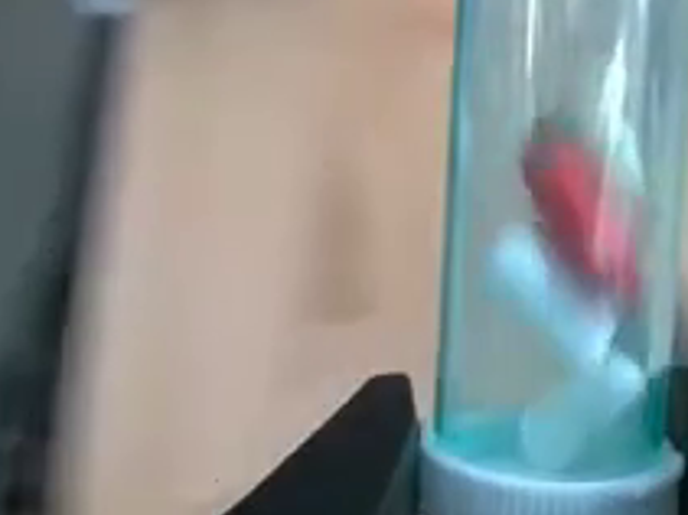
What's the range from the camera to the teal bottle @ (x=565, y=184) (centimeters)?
10.2
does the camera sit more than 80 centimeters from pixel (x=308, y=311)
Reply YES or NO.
NO.
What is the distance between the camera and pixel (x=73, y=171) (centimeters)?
55.8
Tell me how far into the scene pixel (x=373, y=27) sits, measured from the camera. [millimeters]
553
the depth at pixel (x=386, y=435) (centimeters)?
8.9
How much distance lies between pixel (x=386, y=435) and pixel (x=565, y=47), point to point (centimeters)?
4.2
